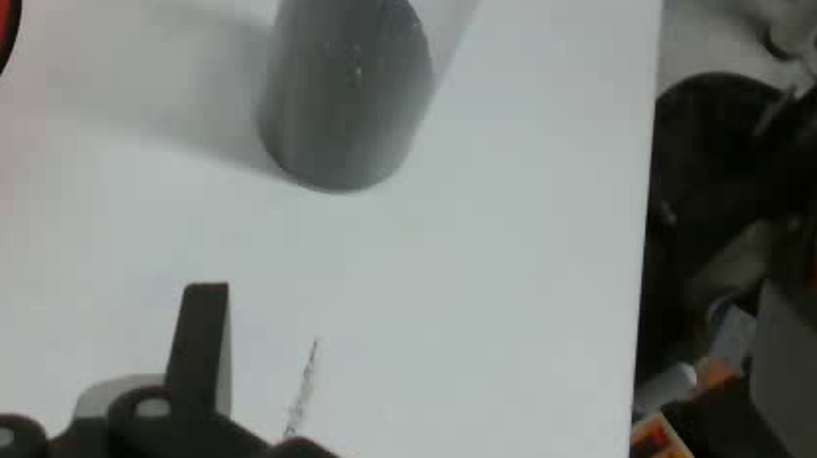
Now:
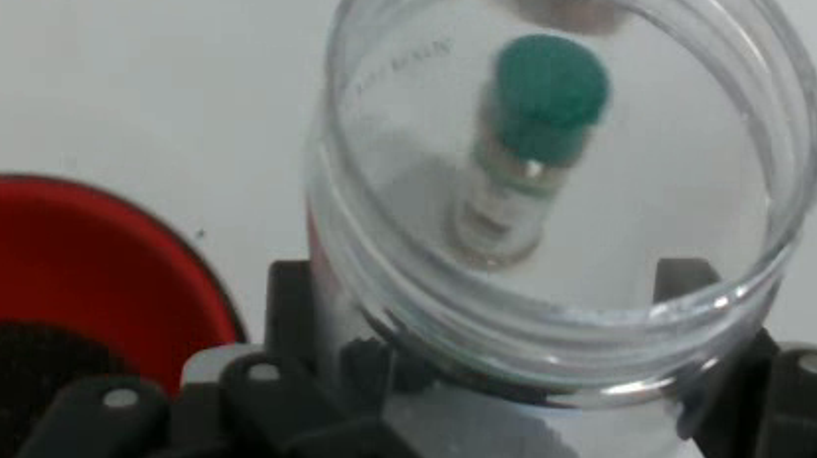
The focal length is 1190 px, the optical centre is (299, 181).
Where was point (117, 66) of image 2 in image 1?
out of view
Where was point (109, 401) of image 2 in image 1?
on the gripper
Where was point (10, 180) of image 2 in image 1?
out of view
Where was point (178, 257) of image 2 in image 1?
out of view
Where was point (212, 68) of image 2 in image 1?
out of view
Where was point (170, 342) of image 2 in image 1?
out of view
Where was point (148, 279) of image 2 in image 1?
out of view
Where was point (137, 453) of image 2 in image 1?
on the gripper
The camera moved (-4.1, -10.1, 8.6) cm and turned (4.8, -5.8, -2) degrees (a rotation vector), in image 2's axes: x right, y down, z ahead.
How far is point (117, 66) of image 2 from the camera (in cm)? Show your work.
Match in image 1: out of view, so can't triangulate
Depth by eye ≈ 47.7 cm
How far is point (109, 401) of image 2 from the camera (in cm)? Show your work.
Match in image 1: it moves with the camera, so can't triangulate
Depth by eye ≈ 14.1 cm
